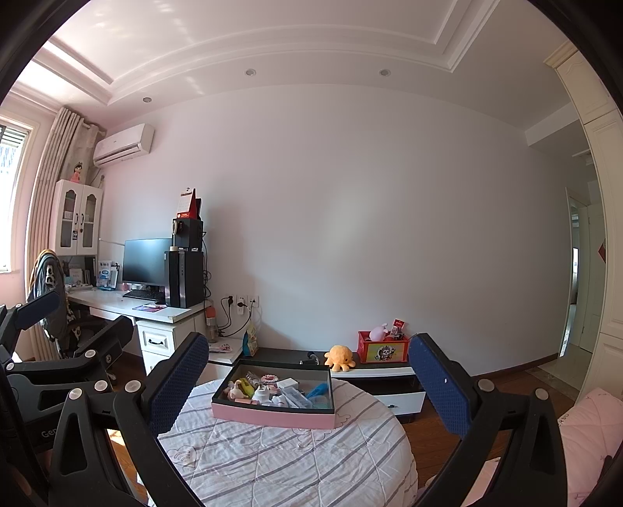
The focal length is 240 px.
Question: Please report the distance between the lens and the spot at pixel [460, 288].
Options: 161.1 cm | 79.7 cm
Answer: 161.1 cm

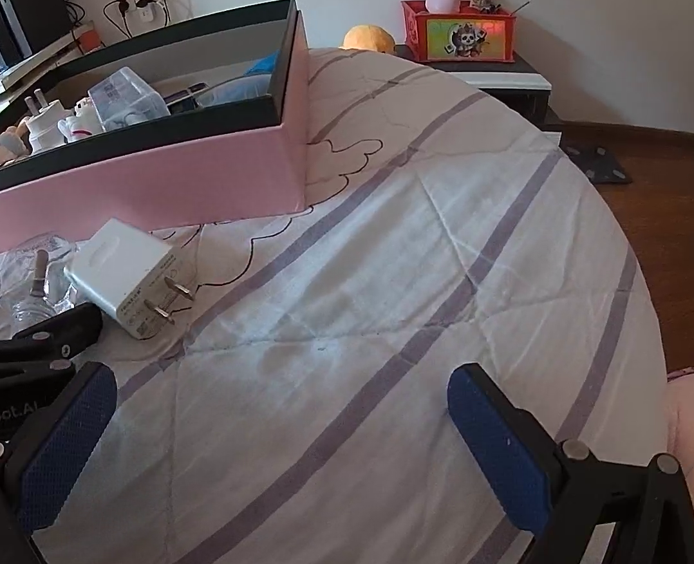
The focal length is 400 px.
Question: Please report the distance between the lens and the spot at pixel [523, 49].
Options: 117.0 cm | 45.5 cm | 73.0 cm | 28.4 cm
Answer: 117.0 cm

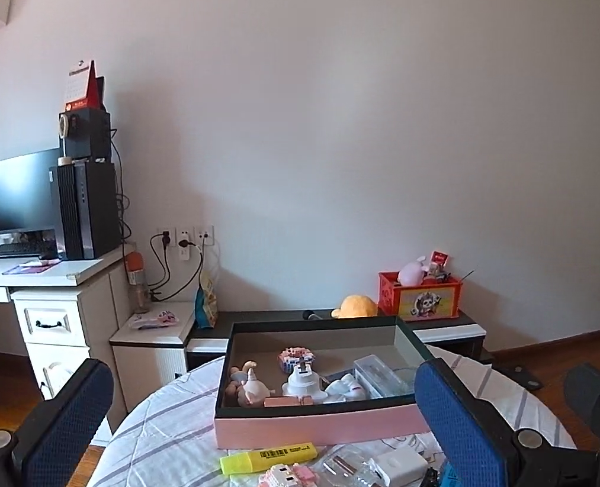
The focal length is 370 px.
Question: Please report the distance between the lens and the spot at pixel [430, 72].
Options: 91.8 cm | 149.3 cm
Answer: 149.3 cm

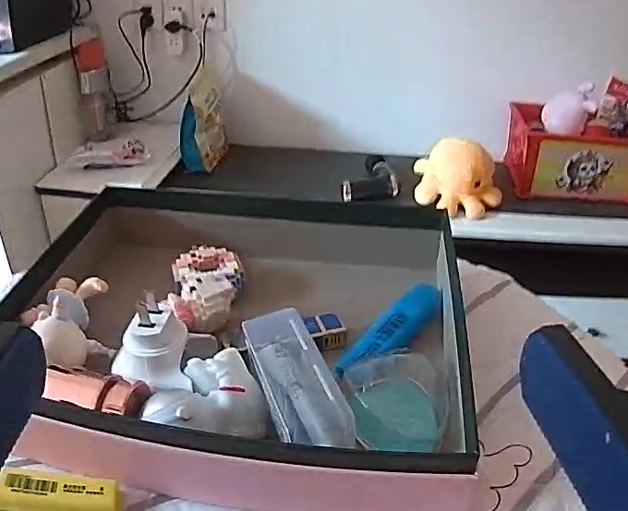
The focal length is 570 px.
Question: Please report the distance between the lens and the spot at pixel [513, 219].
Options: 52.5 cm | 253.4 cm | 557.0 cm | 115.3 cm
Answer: 115.3 cm

